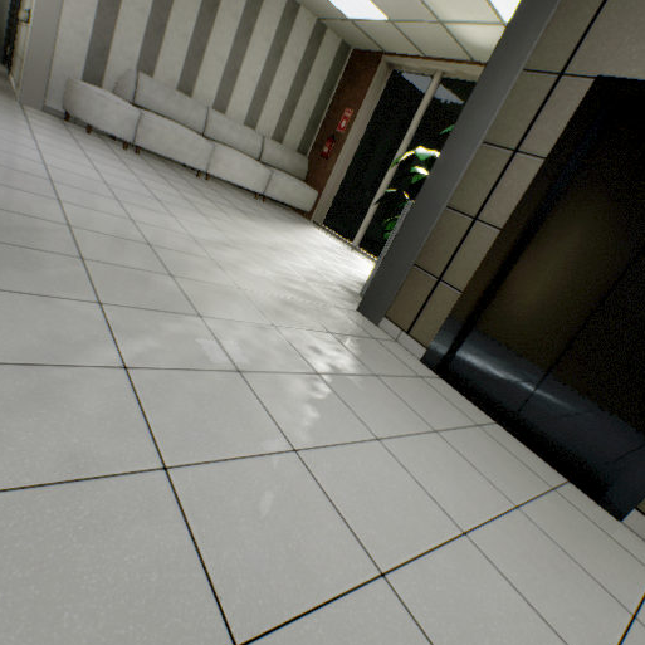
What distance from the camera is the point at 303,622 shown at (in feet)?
3.07

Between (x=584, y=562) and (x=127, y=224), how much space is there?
132 inches

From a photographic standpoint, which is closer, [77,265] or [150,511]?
[150,511]

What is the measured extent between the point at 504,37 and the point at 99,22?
19.0 ft

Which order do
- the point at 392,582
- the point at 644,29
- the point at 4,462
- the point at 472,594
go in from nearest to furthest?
1. the point at 4,462
2. the point at 392,582
3. the point at 472,594
4. the point at 644,29

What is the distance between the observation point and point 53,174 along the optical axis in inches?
129

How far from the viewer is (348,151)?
8073mm

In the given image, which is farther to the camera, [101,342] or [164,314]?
[164,314]

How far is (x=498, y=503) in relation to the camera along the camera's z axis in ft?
5.97

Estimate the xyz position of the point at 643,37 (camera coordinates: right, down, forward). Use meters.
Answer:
(1.84, -1.64, 2.43)

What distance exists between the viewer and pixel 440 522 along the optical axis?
151 cm

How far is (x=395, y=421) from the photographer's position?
2.08 meters

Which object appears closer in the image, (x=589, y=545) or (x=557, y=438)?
(x=589, y=545)

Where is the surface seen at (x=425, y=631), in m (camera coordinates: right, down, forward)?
(0.27, 0.83, 1.07)

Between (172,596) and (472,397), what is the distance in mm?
2482

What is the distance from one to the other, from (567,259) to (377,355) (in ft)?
4.46

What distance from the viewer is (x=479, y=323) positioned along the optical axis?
3.03m

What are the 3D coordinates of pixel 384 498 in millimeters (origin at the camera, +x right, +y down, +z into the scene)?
(225, 653, 1485)

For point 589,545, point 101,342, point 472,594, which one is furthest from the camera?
point 589,545

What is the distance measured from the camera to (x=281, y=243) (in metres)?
4.97

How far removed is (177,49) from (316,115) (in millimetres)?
2940

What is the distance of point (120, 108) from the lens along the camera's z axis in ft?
18.9

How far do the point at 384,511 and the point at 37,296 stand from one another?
1.62m
